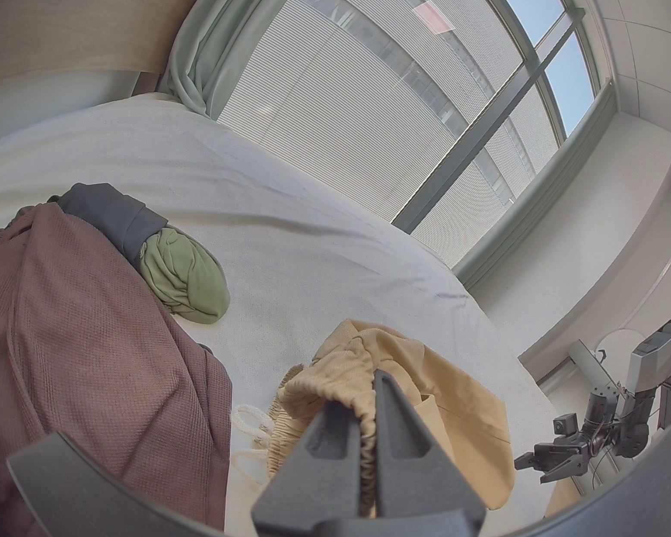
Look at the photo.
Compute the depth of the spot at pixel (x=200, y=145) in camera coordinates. approx. 564 millimetres
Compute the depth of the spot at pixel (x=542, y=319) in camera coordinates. approx. 1372 millimetres
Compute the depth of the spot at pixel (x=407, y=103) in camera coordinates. approx. 1035 millimetres
